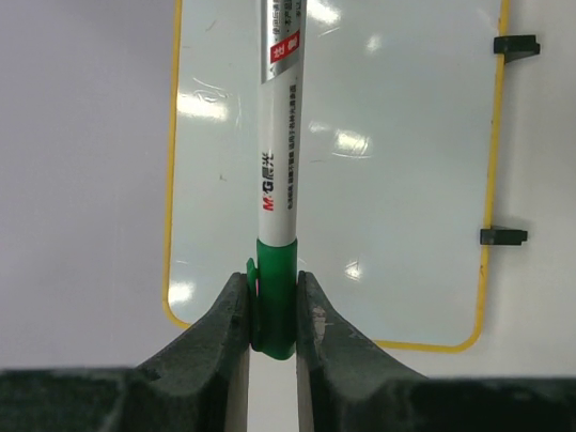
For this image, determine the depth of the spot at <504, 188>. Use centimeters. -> 40.1 cm
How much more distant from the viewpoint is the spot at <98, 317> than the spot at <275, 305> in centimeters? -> 56.1 cm
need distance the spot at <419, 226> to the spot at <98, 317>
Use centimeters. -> 51.3 cm
